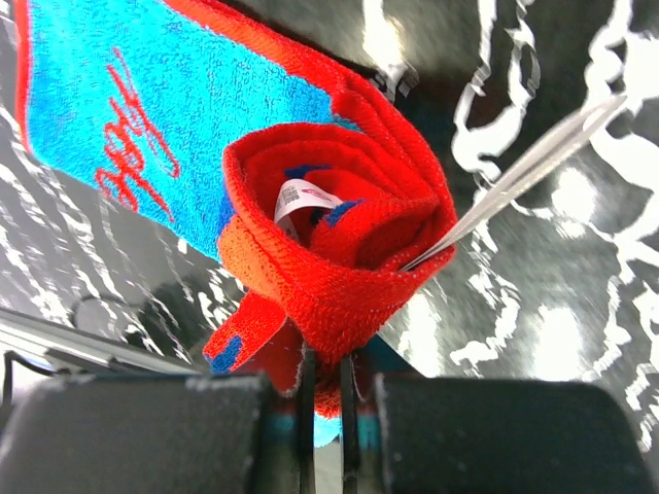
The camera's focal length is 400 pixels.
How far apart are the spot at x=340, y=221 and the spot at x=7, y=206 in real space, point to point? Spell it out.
thirty-six centimetres

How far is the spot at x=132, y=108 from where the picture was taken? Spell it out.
nineteen centimetres

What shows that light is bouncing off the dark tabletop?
Bright, glossy reflections

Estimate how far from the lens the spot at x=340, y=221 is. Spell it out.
ten centimetres

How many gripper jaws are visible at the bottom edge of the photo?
Two

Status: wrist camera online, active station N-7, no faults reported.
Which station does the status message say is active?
The active station is N-7.

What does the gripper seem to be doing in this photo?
It seems to be gripping and handling a piece of cloth.

